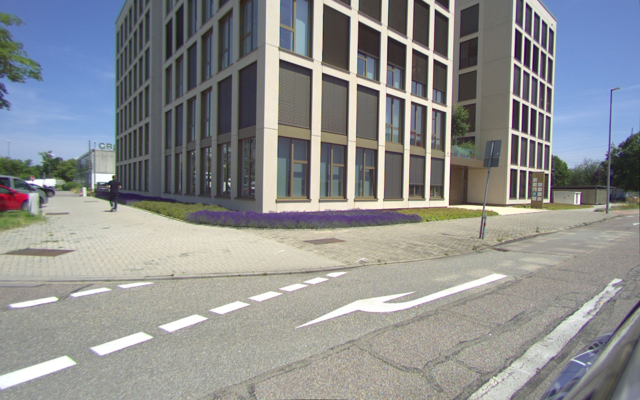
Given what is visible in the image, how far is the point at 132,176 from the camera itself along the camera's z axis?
37.6 meters

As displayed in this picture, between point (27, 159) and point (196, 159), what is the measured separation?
58.2 meters

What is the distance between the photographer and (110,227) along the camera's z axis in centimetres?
1150

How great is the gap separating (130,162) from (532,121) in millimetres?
46154

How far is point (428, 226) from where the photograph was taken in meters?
14.7

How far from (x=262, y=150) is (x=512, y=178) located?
29.5m

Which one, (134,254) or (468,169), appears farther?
(468,169)

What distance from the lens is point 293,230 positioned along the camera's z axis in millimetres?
11768

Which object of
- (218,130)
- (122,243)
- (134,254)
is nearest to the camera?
(134,254)

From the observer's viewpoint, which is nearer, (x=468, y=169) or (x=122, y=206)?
(x=122, y=206)

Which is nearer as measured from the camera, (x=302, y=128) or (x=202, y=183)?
(x=302, y=128)

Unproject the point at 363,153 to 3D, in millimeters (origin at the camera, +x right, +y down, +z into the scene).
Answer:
(2902, -2502, 20242)

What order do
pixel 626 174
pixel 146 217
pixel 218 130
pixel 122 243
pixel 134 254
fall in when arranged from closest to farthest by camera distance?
pixel 134 254
pixel 122 243
pixel 146 217
pixel 218 130
pixel 626 174

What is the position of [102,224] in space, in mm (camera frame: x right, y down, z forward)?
(-7846, 1004, 12195)

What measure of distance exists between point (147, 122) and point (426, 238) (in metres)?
29.3

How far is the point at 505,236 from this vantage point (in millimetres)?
11763

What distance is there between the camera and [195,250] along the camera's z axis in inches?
327

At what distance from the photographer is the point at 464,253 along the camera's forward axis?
31.0 feet

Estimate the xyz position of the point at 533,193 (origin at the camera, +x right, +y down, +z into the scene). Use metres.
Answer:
(21.64, -0.23, 32.83)

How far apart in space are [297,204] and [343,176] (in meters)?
3.80

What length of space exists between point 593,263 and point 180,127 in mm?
24746

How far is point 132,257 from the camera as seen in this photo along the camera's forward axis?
7374 millimetres

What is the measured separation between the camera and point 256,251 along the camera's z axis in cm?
842
